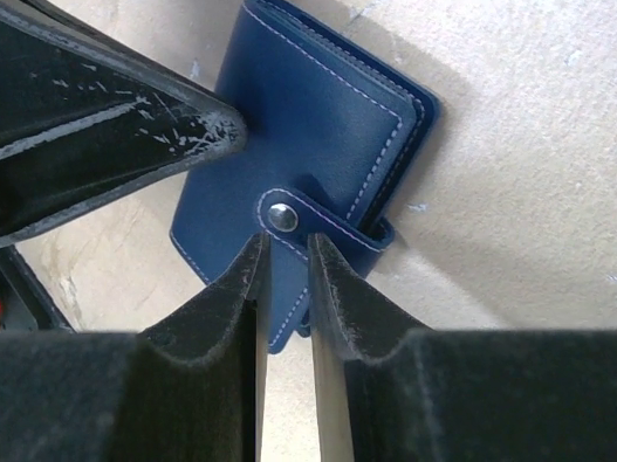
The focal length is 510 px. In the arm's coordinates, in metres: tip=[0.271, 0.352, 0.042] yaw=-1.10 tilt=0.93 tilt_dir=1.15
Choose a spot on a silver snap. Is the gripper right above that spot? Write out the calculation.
Silver snap: at (282, 215)
Spot straight below the gripper: (347, 219)
Offset right in the picture ≈ -0.008 m
Offset up in the picture ≈ 0.005 m
Picture right, in the arm's axes = (cos(yaw), sin(yaw)) = (cos(-1.10), sin(-1.10)) = (0.454, -0.891)
Picture up, in the arm's axes = (-sin(yaw), cos(yaw)) = (0.891, 0.454)
Move = offset right · picture right + offset up · picture up = -0.008 · (0.454, -0.891) + 0.005 · (0.891, 0.454) = (0.001, 0.009) m
New position = tip + move = (0.271, 0.352) + (0.001, 0.009) = (0.272, 0.361) m
Length of the move = √(0.001² + 0.009²) = 0.009 m
Lined up (within 0.02 m)? 0.009 < 0.02, so yes
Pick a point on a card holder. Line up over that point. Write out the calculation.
Card holder: at (337, 114)
Spot straight below the gripper: (347, 219)
Offset right in the picture ≈ 0.008 m
Offset up in the picture ≈ 0.038 m
Picture right, in the arm's axes = (cos(yaw), sin(yaw)) = (cos(-1.10), sin(-1.10)) = (0.454, -0.891)
Picture up, in the arm's axes = (-sin(yaw), cos(yaw)) = (0.891, 0.454)
Move = offset right · picture right + offset up · picture up = 0.008 · (0.454, -0.891) + 0.038 · (0.891, 0.454) = (0.037, 0.010) m
New position = tip + move = (0.271, 0.352) + (0.037, 0.010) = (0.308, 0.362) m
Length of the move = √(0.037² + 0.010²) = 0.038 m
Lined up already (within 0.02 m)? 0.038 ≥ 0.02, so no
